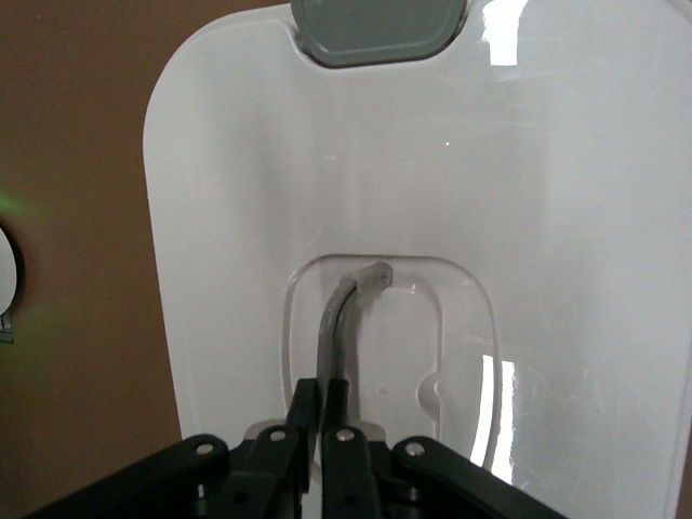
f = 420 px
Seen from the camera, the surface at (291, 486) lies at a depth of 11 cm.
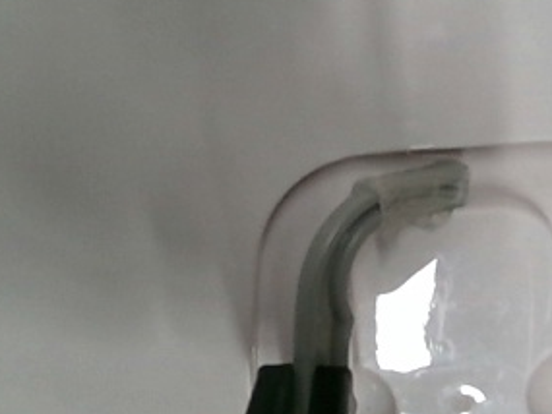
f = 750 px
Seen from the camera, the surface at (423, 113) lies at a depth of 22 cm.
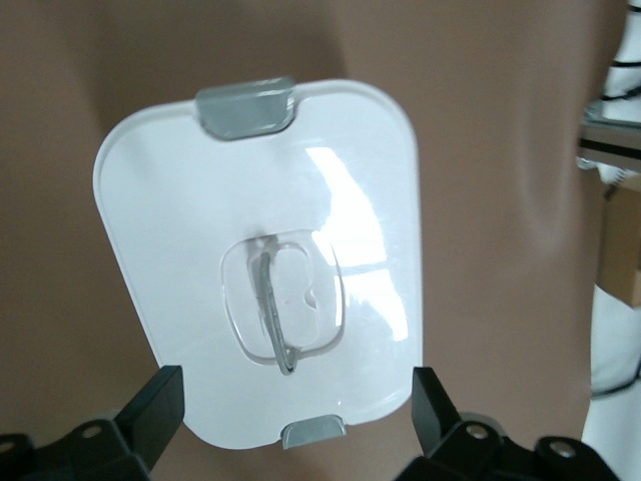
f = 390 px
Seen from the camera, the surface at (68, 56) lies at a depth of 36 cm.
